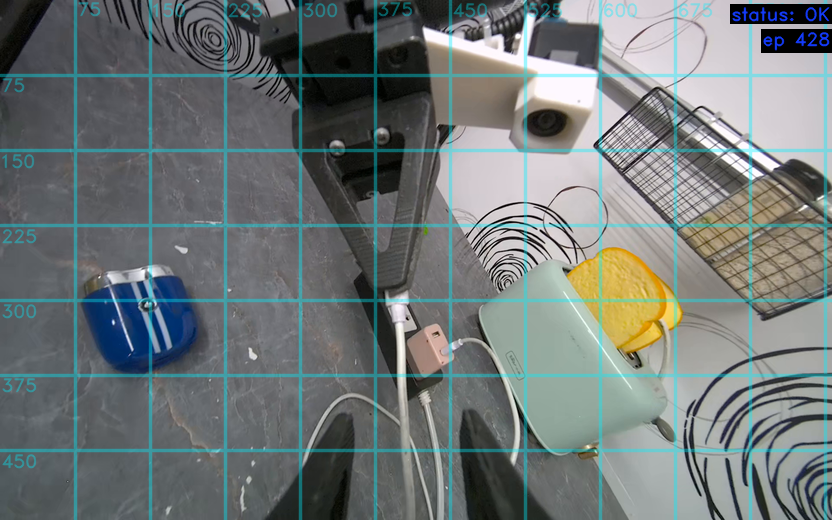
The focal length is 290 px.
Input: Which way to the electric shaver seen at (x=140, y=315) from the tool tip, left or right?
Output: left
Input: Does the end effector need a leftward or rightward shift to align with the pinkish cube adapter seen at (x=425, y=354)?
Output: right
